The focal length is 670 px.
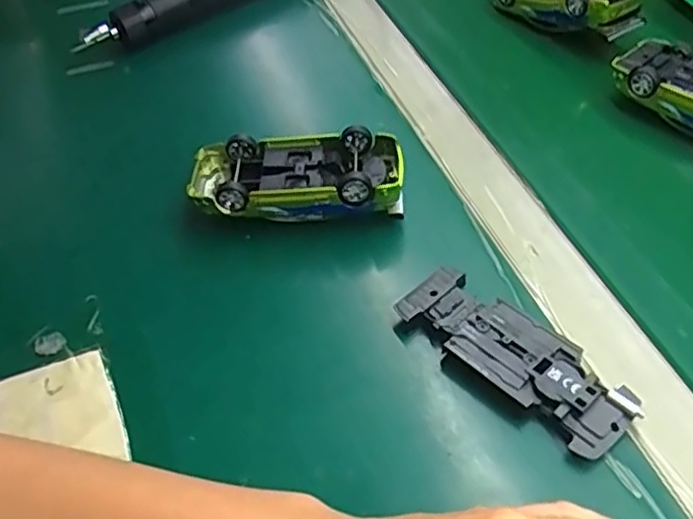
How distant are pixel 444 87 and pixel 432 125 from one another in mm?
46

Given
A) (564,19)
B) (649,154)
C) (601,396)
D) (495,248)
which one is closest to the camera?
(601,396)

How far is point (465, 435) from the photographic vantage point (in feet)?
1.088

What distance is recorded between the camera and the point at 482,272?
1.264ft

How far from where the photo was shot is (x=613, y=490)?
30.9cm

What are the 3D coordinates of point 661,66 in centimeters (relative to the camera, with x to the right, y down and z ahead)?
(21.7, -13.3, 46.9)

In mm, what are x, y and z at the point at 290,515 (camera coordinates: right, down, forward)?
(-21, 98, 255)

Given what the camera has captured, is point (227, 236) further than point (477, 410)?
Yes

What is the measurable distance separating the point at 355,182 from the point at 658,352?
0.187m

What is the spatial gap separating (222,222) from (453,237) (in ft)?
0.459

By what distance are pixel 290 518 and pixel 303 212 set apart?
19.5 cm

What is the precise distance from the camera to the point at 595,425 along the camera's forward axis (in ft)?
1.043

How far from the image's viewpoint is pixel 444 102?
0.498 meters

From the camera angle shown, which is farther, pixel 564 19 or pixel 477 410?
pixel 564 19

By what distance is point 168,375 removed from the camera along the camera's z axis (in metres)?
0.349

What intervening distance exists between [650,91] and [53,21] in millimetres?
512

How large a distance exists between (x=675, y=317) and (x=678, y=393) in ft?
0.160

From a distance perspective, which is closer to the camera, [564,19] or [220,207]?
[220,207]

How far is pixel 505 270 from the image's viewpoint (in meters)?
0.389

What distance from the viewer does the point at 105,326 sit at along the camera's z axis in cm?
37.6

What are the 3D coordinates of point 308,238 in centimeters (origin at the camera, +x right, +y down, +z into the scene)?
(-2.4, -1.3, 41.4)

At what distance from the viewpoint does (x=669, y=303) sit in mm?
375

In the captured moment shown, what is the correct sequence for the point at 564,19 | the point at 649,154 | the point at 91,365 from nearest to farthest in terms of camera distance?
the point at 91,365, the point at 649,154, the point at 564,19
